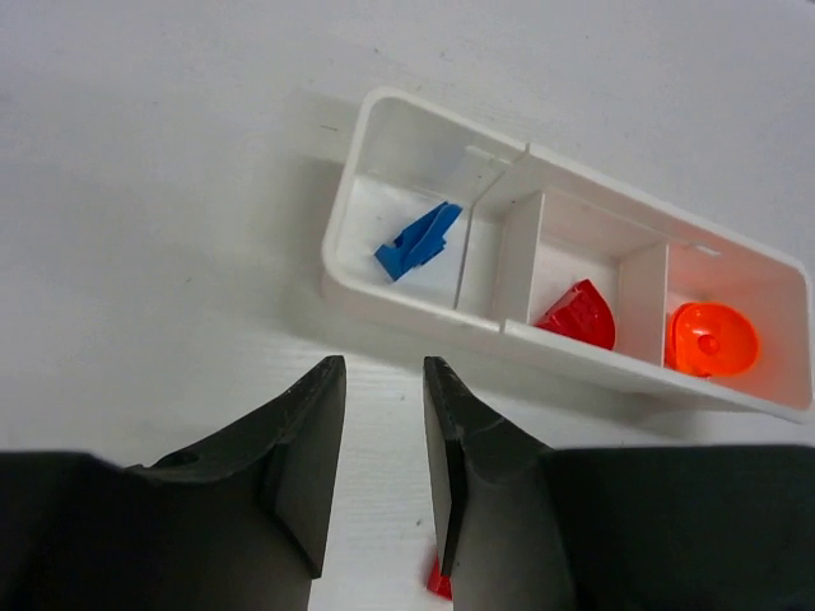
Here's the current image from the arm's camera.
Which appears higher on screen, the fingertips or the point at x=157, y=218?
In the frame, the point at x=157, y=218 appears higher than the fingertips.
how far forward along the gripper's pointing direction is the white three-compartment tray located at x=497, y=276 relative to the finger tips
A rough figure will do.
It's 0.12 m.
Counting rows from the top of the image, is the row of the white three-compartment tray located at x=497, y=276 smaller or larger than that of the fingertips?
The row number is smaller for the white three-compartment tray located at x=497, y=276.
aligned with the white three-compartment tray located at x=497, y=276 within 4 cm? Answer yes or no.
no
